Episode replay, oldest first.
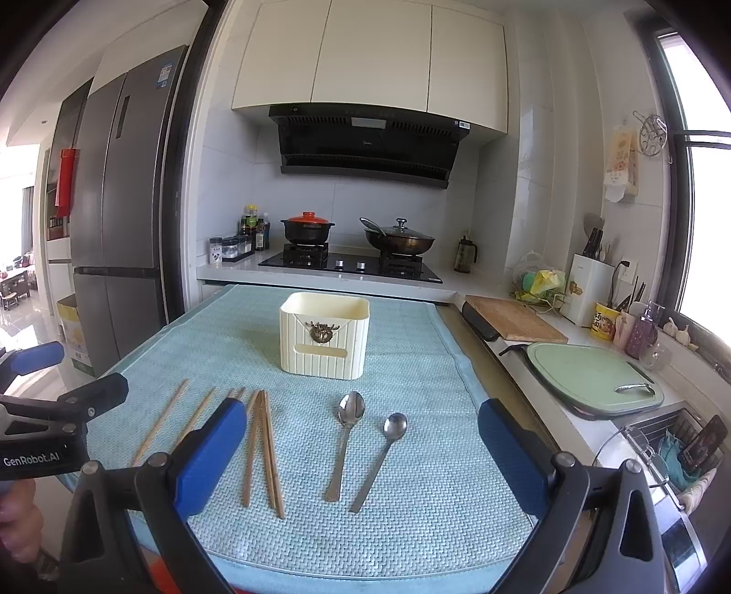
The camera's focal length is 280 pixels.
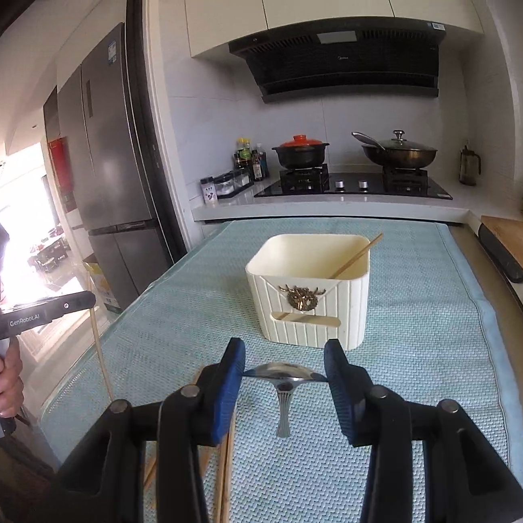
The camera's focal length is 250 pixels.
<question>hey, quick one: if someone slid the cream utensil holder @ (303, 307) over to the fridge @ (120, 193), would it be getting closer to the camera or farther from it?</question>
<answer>farther</answer>
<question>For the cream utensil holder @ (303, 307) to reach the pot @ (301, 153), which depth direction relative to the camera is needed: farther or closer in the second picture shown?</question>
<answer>farther</answer>
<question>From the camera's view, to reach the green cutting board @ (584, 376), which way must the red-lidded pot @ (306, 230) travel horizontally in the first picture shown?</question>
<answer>right</answer>
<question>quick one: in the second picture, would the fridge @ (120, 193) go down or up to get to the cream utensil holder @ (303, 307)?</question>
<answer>down</answer>
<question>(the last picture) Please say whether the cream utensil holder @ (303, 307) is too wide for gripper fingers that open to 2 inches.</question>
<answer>Yes.</answer>
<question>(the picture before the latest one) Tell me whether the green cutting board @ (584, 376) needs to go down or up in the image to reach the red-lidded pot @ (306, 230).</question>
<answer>up</answer>
